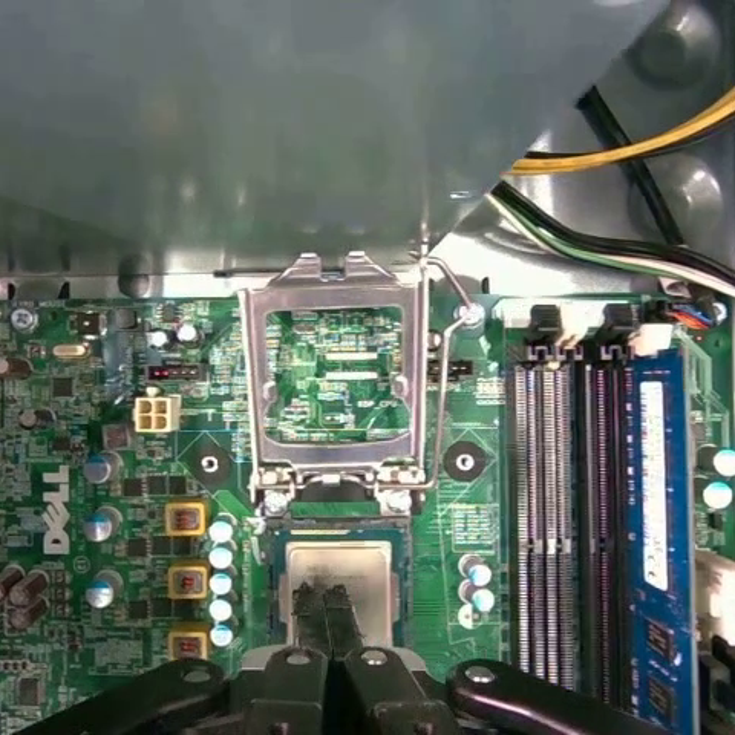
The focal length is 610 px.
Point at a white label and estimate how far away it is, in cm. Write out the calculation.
Location: (653, 391)
Opposite edges: (650, 381), (656, 587)
Apparent size = sqrt((656 - 650)^2 + (587 - 381)^2) = 206 px
Actual size: about 5.4 cm
Depth = focal length * actual size / apparent size = 610 * 5.4 / 206 = 16.0 cm
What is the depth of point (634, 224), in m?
0.191
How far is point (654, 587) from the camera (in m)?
0.158
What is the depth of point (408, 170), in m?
0.102
